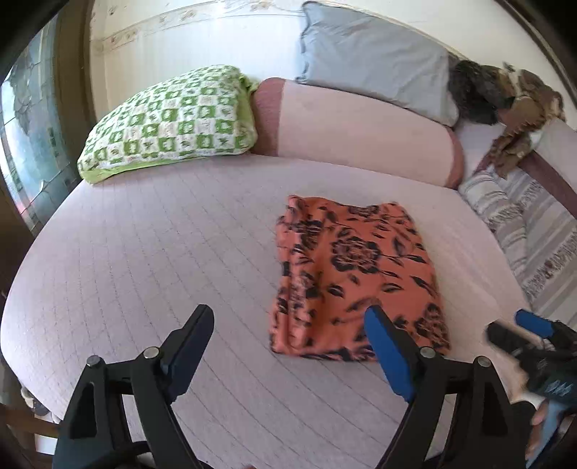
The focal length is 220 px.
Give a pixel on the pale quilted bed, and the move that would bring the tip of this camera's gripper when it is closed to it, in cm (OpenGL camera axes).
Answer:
(144, 260), offset (-23.1, 1.5, -17.7)

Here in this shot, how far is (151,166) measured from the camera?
0.514 meters

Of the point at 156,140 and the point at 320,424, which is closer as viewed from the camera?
the point at 320,424

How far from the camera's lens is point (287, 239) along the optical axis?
0.330m

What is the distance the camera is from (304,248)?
30.2 cm

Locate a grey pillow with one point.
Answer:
[375, 58]

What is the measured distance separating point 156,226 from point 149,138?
28.1 cm

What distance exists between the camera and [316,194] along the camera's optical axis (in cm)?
48.2

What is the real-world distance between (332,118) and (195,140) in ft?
1.414

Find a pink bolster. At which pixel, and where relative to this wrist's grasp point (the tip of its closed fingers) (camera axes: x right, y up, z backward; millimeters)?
(361, 126), offset (246, 439, -506)

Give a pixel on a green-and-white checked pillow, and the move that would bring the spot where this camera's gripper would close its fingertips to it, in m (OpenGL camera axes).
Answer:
(170, 123), offset (-0.302, 0.356, -0.319)

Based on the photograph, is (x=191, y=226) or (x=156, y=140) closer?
(x=191, y=226)

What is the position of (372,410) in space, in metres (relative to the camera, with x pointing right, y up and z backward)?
(0.099, -0.189, -0.193)

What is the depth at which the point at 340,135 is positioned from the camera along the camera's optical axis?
25.51 inches

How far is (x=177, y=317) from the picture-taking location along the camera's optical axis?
0.254 m

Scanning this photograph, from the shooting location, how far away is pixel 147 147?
46.0 centimetres

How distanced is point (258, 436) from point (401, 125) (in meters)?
0.898

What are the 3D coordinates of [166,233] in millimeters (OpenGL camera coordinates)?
(-215, 26, -352)

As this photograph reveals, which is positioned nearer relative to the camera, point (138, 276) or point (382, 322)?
point (382, 322)

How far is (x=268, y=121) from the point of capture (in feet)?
1.933

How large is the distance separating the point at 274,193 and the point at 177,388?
1.429ft
